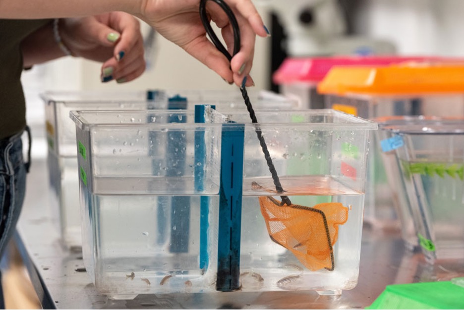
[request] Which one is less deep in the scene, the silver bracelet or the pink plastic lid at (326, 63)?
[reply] silver bracelet
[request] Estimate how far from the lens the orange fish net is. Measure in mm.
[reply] 800
